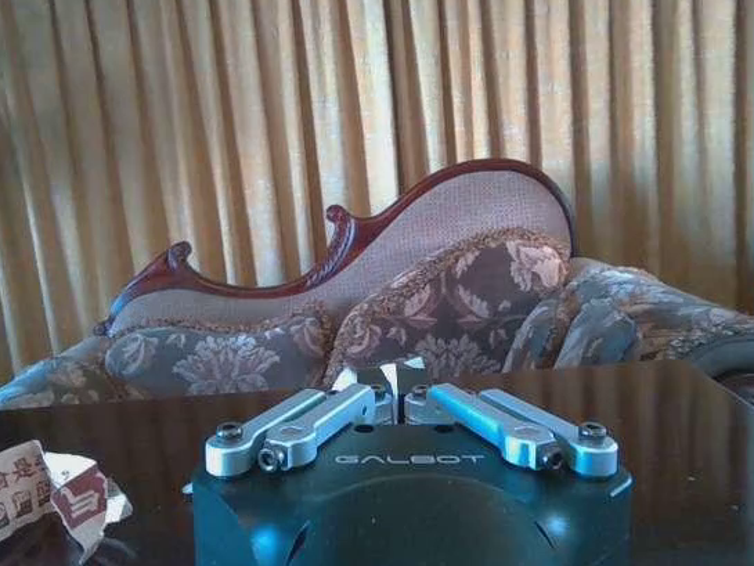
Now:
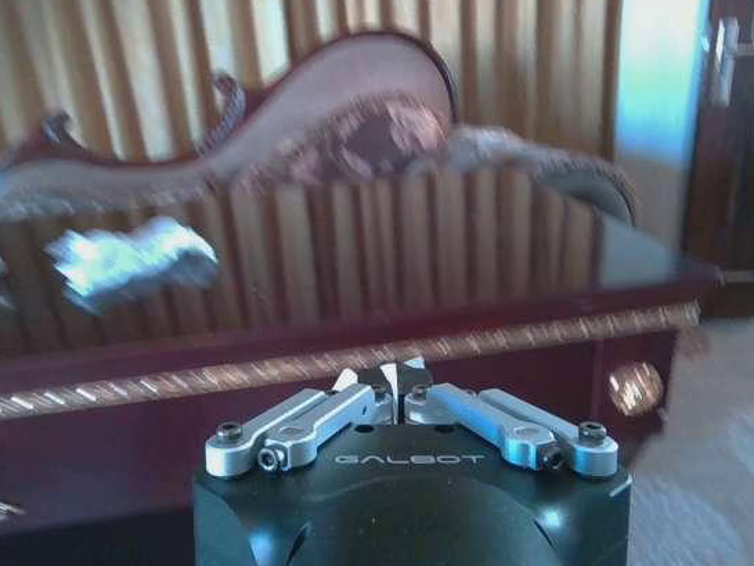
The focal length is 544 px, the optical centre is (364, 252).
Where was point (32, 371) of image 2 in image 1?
out of view
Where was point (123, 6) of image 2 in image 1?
[245, 141]
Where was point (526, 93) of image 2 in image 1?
[647, 216]
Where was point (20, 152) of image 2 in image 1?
[143, 279]
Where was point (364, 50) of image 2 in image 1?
[475, 178]
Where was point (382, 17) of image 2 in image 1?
[492, 145]
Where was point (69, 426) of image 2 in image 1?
out of view
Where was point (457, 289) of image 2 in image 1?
out of view
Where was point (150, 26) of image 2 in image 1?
[267, 158]
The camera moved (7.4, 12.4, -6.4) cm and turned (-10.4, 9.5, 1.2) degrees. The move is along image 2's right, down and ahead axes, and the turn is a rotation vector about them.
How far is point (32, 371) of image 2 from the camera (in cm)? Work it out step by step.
Match in image 1: out of view, so can't triangulate
Depth by eye ≈ 36.7 cm
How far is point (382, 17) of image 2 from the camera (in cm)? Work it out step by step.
Match in image 1: (492, 145)
Lens distortion: small
With the camera's turn undone = (492, 145) rotated by (10.4, -9.5, -1.2) degrees = (400, 40)
Parallax in y = 40 − 17 = 23 px
Pixels from centre = 40 − 252 = -212 px
Depth = (focal length × move down − pixels from centre × move ahead) ÷ parallax = (544 × 12.4 − (-212) × (-6.4)) ÷ 23 = (6745.6 − 1356.8) ÷ 23 = 5388.8 ÷ 23 = 234.3 cm
